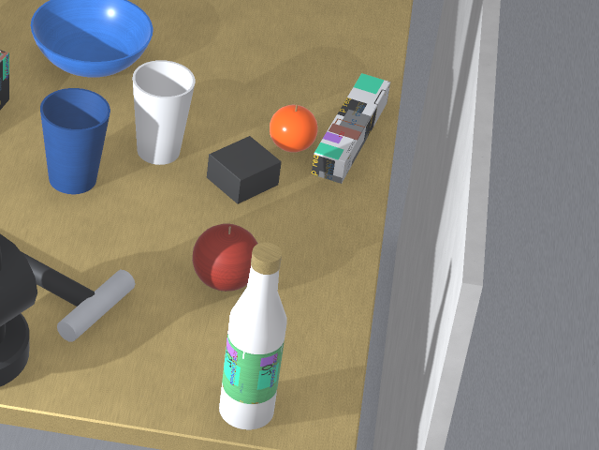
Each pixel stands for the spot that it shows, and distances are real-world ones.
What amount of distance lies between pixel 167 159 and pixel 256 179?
0.404ft

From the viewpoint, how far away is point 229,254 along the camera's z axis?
6.913 ft

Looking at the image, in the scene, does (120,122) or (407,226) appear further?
(407,226)

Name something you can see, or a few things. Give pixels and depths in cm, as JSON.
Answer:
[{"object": "bottle", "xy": [255, 345], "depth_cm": 191.3}]

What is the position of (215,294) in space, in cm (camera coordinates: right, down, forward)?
(-9.7, 8.1, 215.0)

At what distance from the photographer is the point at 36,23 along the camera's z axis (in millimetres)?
2436

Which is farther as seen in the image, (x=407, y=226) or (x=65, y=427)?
(x=407, y=226)

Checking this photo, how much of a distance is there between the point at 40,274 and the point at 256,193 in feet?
1.037

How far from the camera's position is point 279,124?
7.647 feet

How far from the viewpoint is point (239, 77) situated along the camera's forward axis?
2.472m

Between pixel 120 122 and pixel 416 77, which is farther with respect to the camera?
pixel 416 77

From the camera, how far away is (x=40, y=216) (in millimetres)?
2220

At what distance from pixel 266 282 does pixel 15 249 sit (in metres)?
0.287

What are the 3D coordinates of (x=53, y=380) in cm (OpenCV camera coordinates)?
(-26.8, 16.9, 202.0)

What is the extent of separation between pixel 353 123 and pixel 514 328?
4.070ft

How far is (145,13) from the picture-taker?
2.466 meters

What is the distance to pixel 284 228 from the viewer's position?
2252 mm

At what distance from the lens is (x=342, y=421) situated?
2.021 metres
